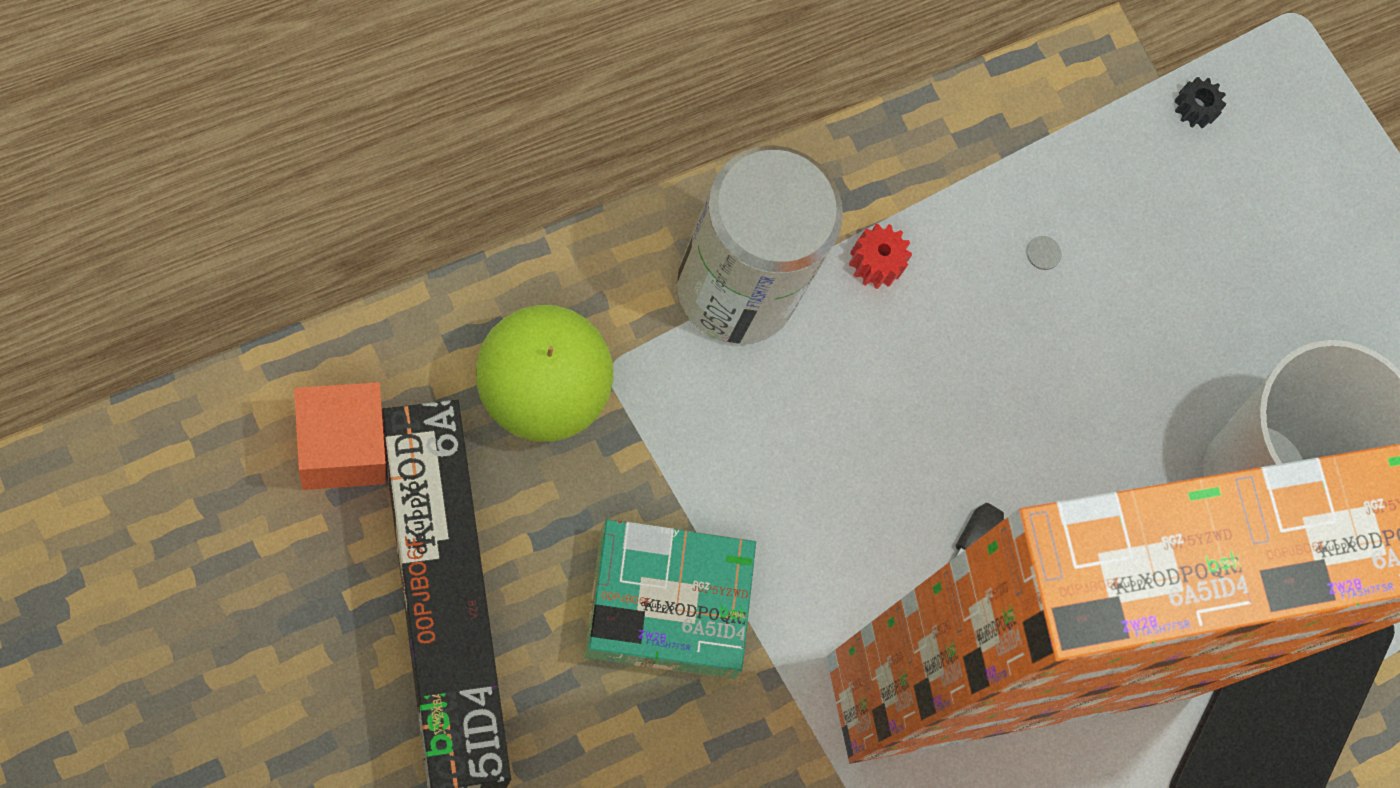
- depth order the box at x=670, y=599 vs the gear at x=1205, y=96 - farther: gear
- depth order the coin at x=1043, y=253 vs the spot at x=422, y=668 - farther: coin at x=1043, y=253
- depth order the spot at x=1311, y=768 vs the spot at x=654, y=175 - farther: spot at x=654, y=175
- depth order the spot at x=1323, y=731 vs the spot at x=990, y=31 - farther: spot at x=990, y=31
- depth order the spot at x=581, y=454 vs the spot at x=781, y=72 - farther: spot at x=781, y=72
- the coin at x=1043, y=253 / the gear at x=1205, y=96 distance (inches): 5.6
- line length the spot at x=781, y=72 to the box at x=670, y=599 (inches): 41.7
